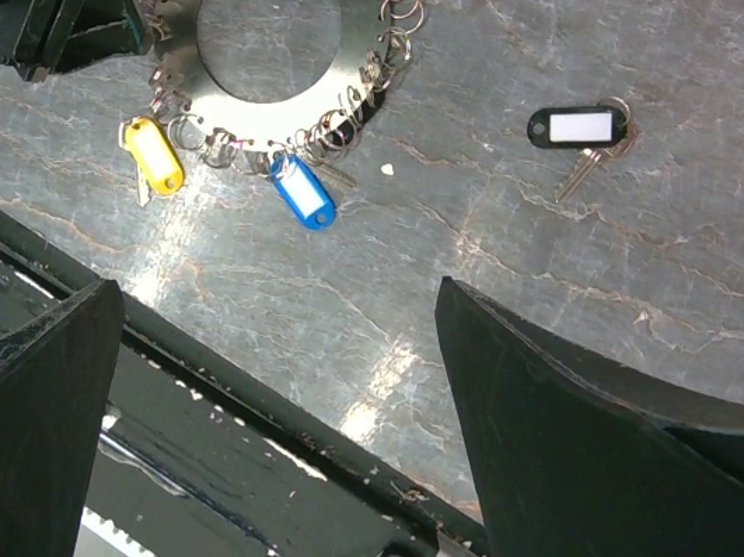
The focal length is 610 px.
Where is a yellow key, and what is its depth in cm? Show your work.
Location: (154, 154)
Endpoints: (137, 116), (166, 195)
Size in the image = sqrt((166 - 137)^2 + (195 - 116)^2) = 84 px
Actual size ≈ 5.1 cm
Distance = focal length * actual size / size in the image = 610 * 5.1 / 84 = 37.0 cm
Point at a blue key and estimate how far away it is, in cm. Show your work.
Location: (301, 189)
Endpoints: (277, 156), (327, 226)
Size in the image = sqrt((327 - 277)^2 + (226 - 156)^2) = 86 px
Actual size ≈ 5.0 cm
Distance = focal length * actual size / size in the image = 610 * 5.0 / 86 = 35.5 cm
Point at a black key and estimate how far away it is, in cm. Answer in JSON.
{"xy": [577, 125], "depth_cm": 31.5}
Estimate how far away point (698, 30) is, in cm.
30.3
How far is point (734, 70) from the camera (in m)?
0.30
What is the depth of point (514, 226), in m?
0.33
